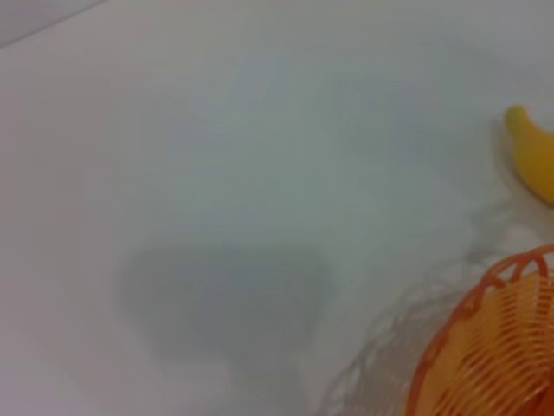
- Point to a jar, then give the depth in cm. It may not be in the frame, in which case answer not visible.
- not visible
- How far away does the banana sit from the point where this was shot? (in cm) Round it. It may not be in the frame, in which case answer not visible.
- Roughly 36 centimeters
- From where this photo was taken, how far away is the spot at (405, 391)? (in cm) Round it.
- Roughly 27 centimeters
